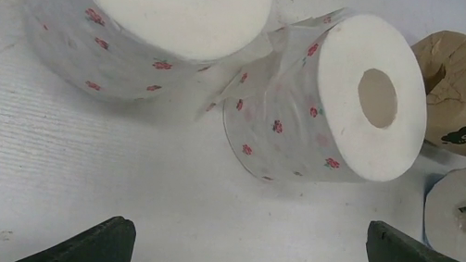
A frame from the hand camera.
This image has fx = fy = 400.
From the fingertips, how far forward (along the gripper axis) is the white flowered roll at pixel (325, 121)? Tell me briefly.
Around 9.7 centimeters forward.
Which side would I find the white flowered roll at pixel (325, 121) on relative to my fingers, left or right? Tell me briefly.
My answer: right.
